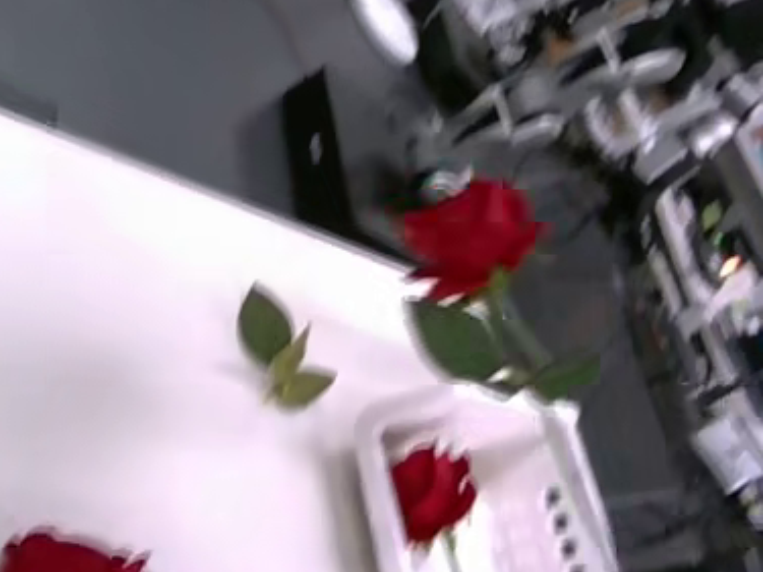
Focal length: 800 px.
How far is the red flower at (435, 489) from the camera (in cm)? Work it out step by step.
Real span ≈ 6.3 cm
Endpoints: (424, 449), (446, 527)
Apparent span = √((446 - 424)² + (527 - 449)²) = 81 px
Depth = focal length · real span / apparent span = 800 · 6.3 / 81 = 62.2 cm
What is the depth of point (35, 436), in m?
0.455
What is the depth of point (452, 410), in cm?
66.5
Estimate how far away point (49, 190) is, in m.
0.545
